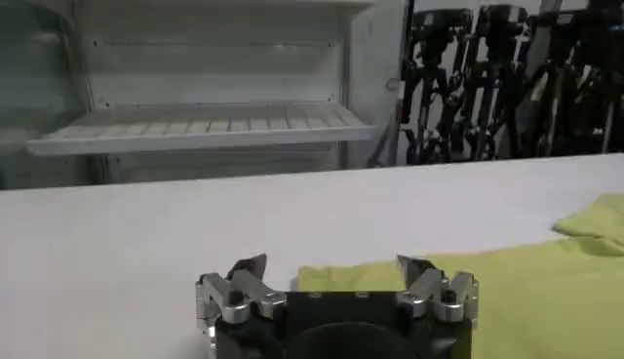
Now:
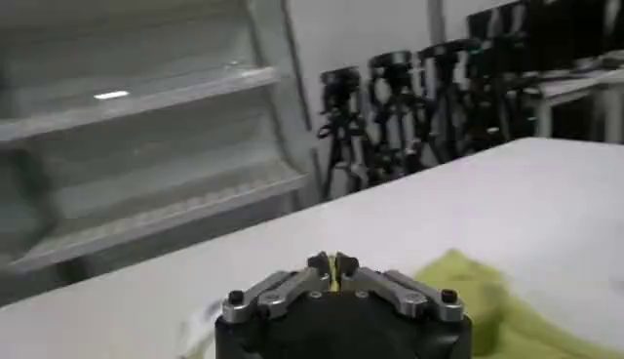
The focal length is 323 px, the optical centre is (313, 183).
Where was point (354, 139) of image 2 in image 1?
[435, 100]
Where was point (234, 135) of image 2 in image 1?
[296, 61]
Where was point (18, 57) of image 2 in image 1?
out of view
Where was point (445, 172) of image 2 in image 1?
[586, 165]
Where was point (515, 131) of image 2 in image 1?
[617, 139]
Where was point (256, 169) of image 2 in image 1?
[312, 106]
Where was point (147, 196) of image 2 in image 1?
[187, 106]
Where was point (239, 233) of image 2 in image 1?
[315, 175]
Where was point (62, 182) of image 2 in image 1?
[99, 67]
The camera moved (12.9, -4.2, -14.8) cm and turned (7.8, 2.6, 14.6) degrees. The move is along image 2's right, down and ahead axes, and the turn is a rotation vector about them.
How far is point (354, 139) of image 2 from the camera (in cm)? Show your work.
In image 1: (435, 100)
Lens distortion: small
With the camera's turn undone = (435, 100) rotated by (-7.8, -2.6, -14.6) degrees = (397, 121)
Parallax in x = 397 − 354 = 43 px
Pixels from centre = 397 − 313 = 84 px
Depth = (focal length × move right − pixels from centre × move ahead) ÷ parallax = (323 × 12.9 − 84 × (-14.8)) ÷ 43 = (4166.7 − (-1243.2)) ÷ 43 = 5409.9 ÷ 43 = 125.8 cm
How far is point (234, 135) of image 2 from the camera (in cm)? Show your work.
In image 1: (296, 61)
Lens distortion: small
With the camera's turn undone = (296, 61) rotated by (-7.8, -2.6, -14.6) degrees = (259, 118)
Parallax in x = 259 − 234 = 25 px
Pixels from centre = 259 − 313 = -54 px
Depth = (focal length × move right − pixels from centre × move ahead) ÷ parallax = (323 × 12.9 − (-54) × (-14.8)) ÷ 25 = (4166.7 − 799.2) ÷ 25 = 3367.5 ÷ 25 = 134.7 cm
